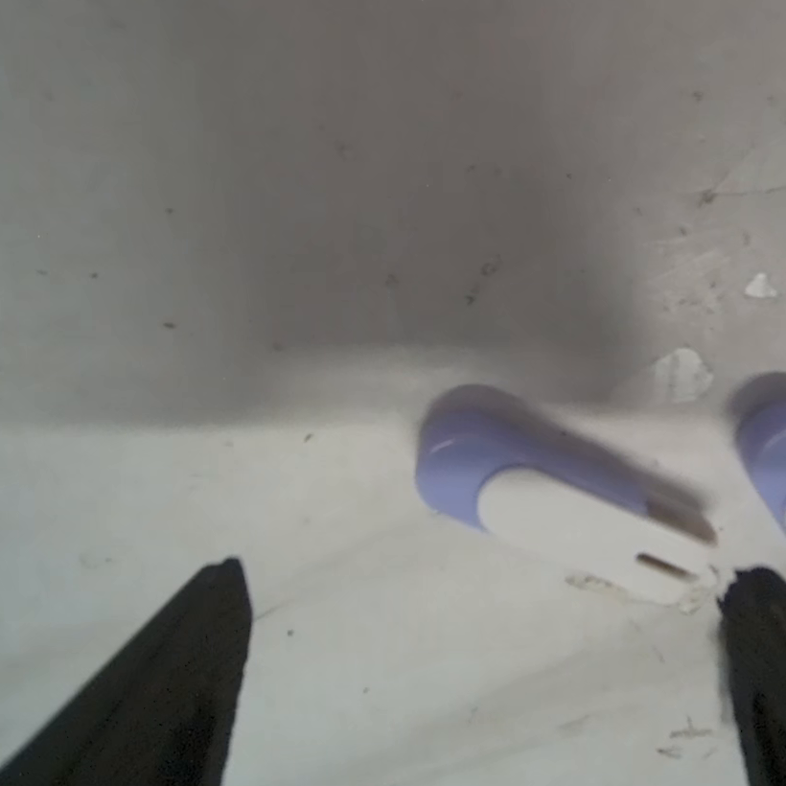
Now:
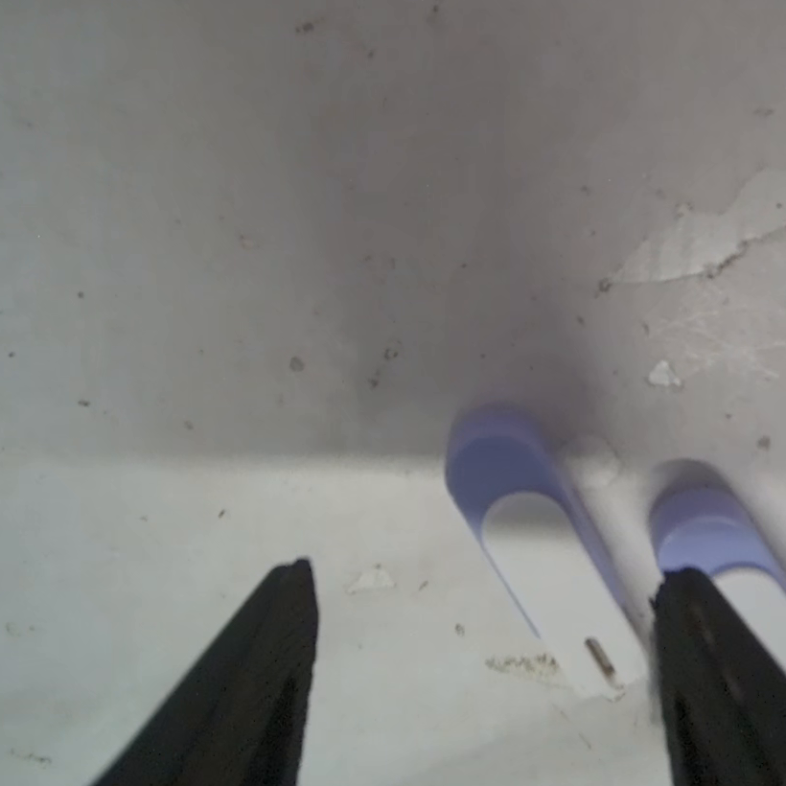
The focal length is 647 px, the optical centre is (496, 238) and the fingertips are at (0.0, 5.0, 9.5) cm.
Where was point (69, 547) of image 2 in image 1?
[148, 476]
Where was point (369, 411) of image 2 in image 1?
[466, 328]
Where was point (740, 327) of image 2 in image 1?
out of view
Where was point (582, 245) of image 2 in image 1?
[689, 153]
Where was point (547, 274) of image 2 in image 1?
[652, 184]
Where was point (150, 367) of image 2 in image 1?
[237, 287]
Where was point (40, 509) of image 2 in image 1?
[119, 438]
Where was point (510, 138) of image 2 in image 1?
[623, 42]
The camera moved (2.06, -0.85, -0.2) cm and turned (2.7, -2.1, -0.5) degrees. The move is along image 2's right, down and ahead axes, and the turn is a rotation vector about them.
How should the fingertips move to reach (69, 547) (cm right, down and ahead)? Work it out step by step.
Match in image 1: (148, 476)
Lens distortion: small
Without the rotation = (148, 476) rotated by (-2.7, 2.1, 0.5) degrees = (170, 503)
Shift in x = 170 - 69 = 101 px
Pixels from centre = 170 - 496 = -326 px
Depth = (focal length * move right - pixels from centre * move ahead) / shift = (647 * 2.06 - (-326) * (-0.2)) / 101 = (1332.82 - 65.2) / 101 = 1267.62 / 101 = 12.6 cm
Right of the camera ~ -8.4 cm
Down from the camera ~ 5.6 cm
Offset = (right, down, depth) - fingertips = (-8.4, 5.6, 12.6) - (0.0, 5.0, 9.5) = (-8.4, 0.6, 3.1) cm
Between the fingers? no
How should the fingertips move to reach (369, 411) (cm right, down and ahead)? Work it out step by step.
Match in image 1: (466, 328)
Lens distortion: small
Without the rotation = (466, 328) rotated by (-2.7, 2.1, 0.5) degrees = (489, 359)
Shift in x = 489 - 369 = 120 px
Pixels from centre = 489 - 496 = -7 px
Depth = (focal length * move right - pixels from centre * move ahead) / shift = (647 * 2.06 - (-7) * (-0.2)) / 120 = (1332.82 - 1.4) / 120 = 1331.42 / 120 = 11.1 cm
Right of the camera ~ -2.2 cm
Down from the camera ~ 2.8 cm
Offset = (right, down, depth) - fingertips = (-2.2, 2.8, 11.1) - (0.0, 5.0, 9.5) = (-2.2, -2.2, 1.6) cm
Between the fingers? no
